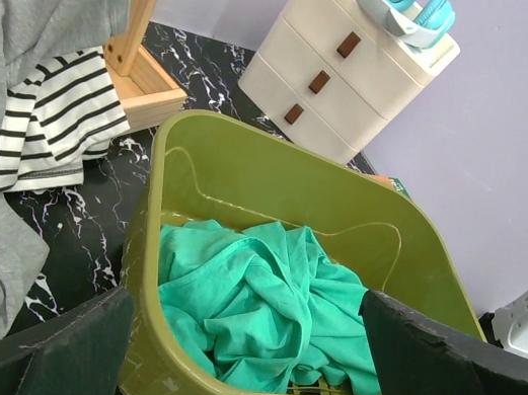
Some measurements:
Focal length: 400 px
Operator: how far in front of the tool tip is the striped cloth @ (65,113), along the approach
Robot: Looks like 29.4 centimeters.
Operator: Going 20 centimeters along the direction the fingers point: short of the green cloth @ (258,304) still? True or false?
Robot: False.
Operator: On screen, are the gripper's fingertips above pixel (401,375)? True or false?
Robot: True.
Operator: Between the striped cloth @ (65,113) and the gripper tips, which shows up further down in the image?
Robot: In the image, the gripper tips appear further down.
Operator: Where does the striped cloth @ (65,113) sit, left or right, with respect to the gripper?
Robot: The answer is left.
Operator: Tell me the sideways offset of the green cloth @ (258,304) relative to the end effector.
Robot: Looks like 0.5 centimeters to the right.
